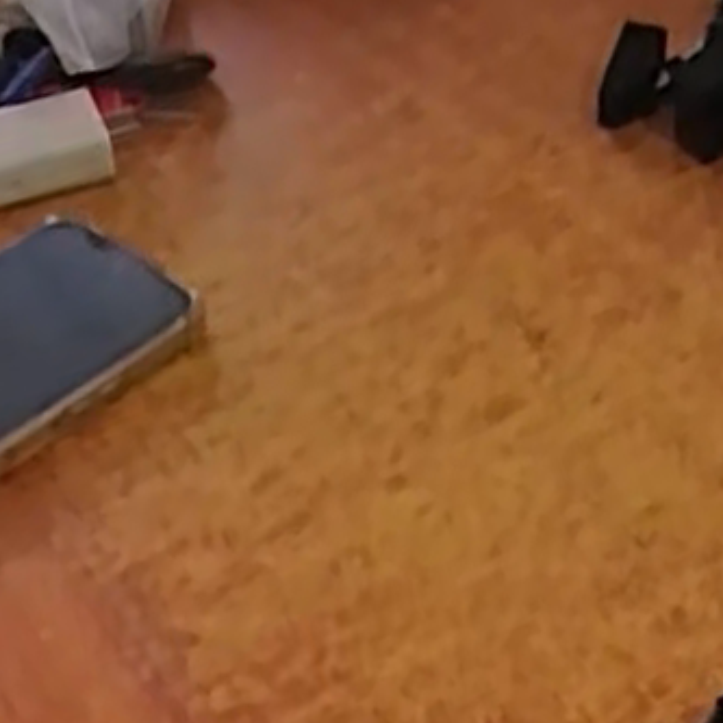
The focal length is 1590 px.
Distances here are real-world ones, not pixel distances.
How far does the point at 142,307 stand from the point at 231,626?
0.138 meters

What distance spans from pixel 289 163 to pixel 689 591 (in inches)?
9.23

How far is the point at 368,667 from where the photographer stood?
425 millimetres

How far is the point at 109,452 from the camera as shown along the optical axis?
1.595 ft

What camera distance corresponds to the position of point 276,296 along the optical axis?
0.534 m

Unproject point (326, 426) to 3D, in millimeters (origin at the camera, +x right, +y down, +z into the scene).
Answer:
(-11, 20, 492)

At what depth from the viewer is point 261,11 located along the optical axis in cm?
68.4

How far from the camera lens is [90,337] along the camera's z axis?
1.745 feet

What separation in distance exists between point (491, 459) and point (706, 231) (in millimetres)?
134

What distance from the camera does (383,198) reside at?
0.570m

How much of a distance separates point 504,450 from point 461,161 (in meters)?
0.145

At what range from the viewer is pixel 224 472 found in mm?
477

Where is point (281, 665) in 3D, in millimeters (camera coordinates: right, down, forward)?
(-21, 80, 426)

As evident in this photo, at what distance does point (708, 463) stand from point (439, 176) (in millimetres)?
161

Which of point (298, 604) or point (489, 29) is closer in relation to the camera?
point (298, 604)

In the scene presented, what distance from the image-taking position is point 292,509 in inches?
18.36

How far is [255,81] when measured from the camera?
64.5 cm

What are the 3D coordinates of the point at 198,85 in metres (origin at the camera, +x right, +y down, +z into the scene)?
(-0.066, -0.111, 0.634)

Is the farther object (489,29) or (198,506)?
(489,29)

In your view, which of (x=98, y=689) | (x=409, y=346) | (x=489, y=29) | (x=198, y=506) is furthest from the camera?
(x=489, y=29)

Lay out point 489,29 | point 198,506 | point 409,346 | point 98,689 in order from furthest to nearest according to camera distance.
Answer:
point 489,29
point 409,346
point 198,506
point 98,689

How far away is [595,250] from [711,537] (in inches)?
5.14

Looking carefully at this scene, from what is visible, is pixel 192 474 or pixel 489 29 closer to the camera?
pixel 192 474
